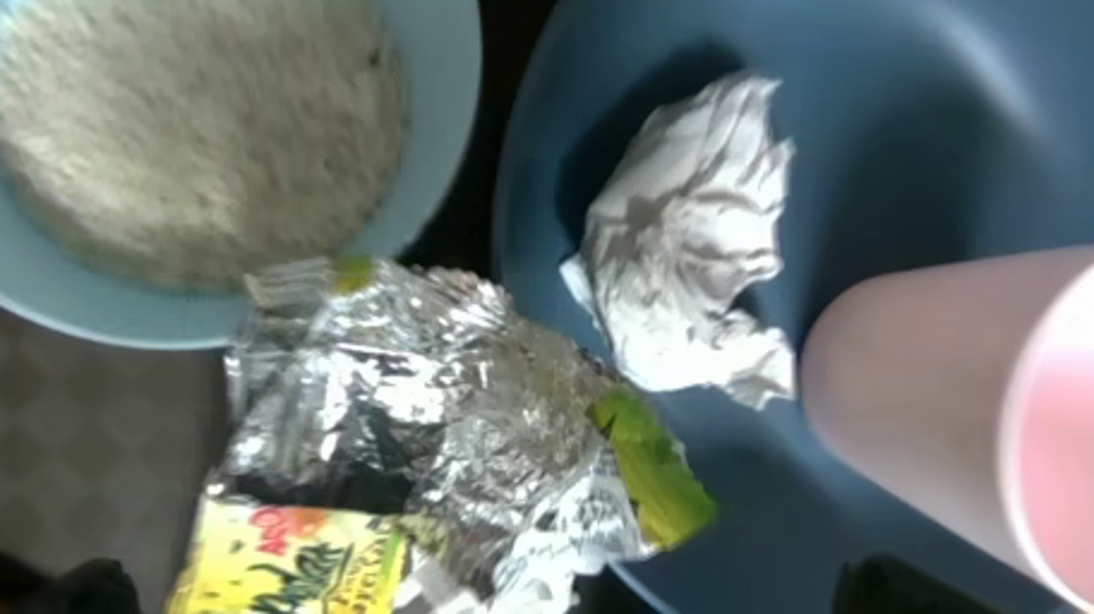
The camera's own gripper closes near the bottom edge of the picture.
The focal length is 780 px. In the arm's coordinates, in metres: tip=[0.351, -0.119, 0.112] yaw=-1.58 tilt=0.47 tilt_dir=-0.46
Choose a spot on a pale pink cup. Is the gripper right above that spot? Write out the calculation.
Pale pink cup: pixel (1023, 389)
Where the gripper would land: (406, 469)
Gap right in the image: about 0.106 m
Gap up in the image: about 0.021 m
Image right, in the arm's axes = (cos(yaw), sin(yaw)) = (cos(-1.58), sin(-1.58)) = (-0.009, -1.000)
Image up, in the arm's axes = (-sin(yaw), cos(yaw)) = (1.000, -0.009)
Move = gap right * image right + gap up * image up = 0.106 * (-0.009, -1.000) + 0.021 * (1.000, -0.009) = (0.020, -0.106) m
Goal = tip + move = (0.351, -0.119) + (0.020, -0.106) = (0.371, -0.225) m
Length of the move = sqrt(0.020^2 + (-0.106)^2) = 0.108 m
Lined up (within 0.02 m)? 0.108 >= 0.02, so no
